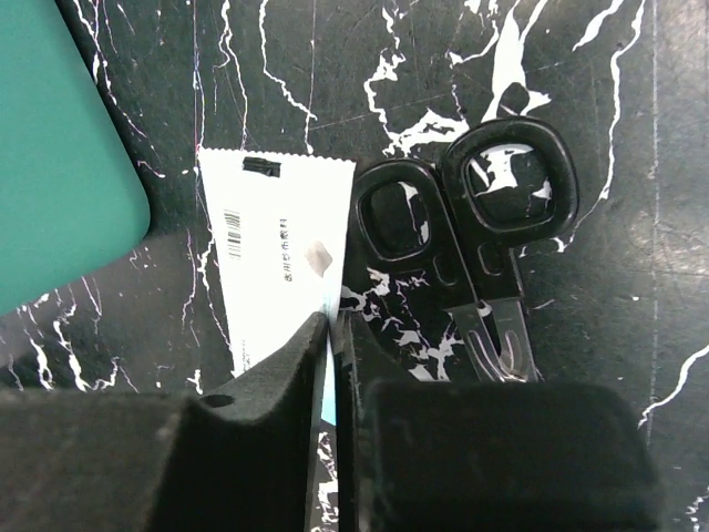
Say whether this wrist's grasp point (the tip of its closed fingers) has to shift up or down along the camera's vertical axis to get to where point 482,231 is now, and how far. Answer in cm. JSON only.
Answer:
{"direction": "up", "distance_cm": 2.7}

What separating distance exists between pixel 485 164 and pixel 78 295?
21.0 cm

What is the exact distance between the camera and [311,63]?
119mm

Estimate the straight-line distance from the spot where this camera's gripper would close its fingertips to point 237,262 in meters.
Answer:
0.04

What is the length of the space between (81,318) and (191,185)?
0.13 metres

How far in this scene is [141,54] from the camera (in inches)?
5.57

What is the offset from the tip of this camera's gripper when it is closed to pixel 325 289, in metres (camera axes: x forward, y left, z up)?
(0.001, 0.002, 0.010)

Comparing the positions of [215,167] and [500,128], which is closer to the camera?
[500,128]

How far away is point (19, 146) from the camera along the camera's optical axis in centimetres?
12.7

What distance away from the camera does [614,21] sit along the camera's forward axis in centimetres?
8.9

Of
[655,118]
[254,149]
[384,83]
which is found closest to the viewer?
[655,118]

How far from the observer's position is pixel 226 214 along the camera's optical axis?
0.16 meters

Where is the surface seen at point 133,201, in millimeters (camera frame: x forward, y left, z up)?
(158, 81, 25)

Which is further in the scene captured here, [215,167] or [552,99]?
[215,167]

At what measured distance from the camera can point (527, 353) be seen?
12.7 cm

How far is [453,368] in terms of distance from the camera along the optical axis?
0.468 feet

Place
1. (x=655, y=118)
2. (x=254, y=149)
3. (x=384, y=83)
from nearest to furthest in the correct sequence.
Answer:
1. (x=655, y=118)
2. (x=384, y=83)
3. (x=254, y=149)

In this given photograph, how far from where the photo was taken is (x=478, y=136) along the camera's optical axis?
0.346 feet

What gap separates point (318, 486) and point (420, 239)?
0.14 m

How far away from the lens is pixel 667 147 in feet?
0.31

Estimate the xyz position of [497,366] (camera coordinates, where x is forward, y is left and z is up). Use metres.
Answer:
(0.131, -0.043, -0.029)

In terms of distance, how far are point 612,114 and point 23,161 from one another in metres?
0.16

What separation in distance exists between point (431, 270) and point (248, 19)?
3.45 inches

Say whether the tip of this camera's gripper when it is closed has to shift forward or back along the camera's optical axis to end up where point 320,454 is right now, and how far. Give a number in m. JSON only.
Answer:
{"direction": "forward", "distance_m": 0.043}

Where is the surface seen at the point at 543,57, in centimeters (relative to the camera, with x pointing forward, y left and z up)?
(9.7, -4.2, 4.8)
